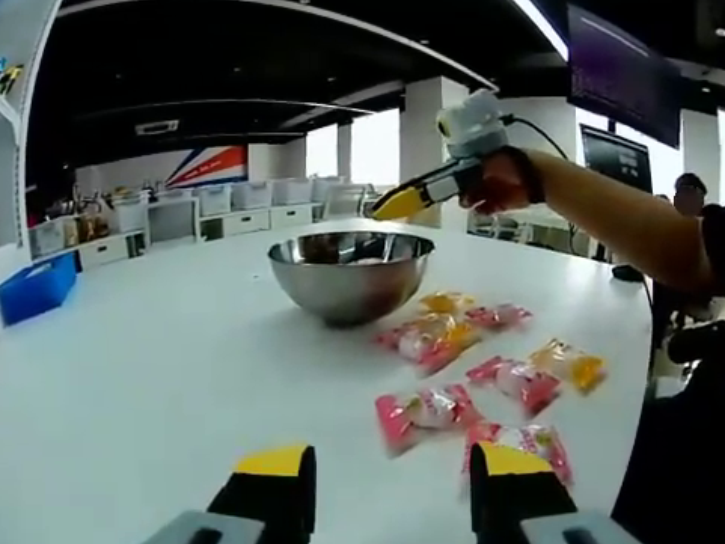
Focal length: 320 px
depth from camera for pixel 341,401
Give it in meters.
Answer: roughly 0.237 m
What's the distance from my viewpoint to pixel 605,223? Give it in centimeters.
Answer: roughly 28.3 cm
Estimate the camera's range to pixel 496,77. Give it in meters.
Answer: roughly 3.882 m
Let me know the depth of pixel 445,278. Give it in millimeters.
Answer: roughly 545 mm
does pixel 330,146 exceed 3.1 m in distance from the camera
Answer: yes
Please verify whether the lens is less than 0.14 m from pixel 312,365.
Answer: no
